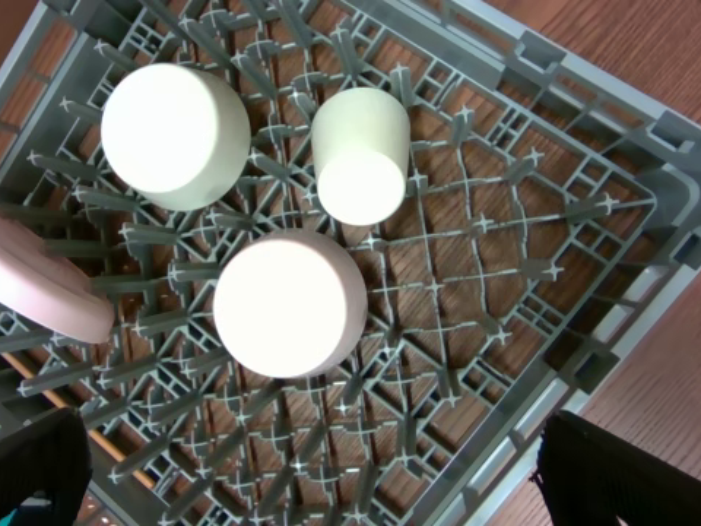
* **distant one of pixel (665,126), pixel (140,370):** pixel (140,370)
* **real distance pixel (584,40) to pixel (183,439):** 48 cm
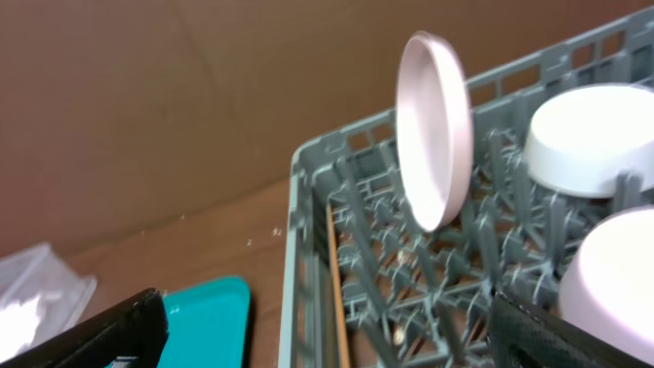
* **distant one of pixel (311,158), pixel (140,260):** pixel (140,260)
* **real distance pixel (140,260) to pixel (31,27):** 39 cm
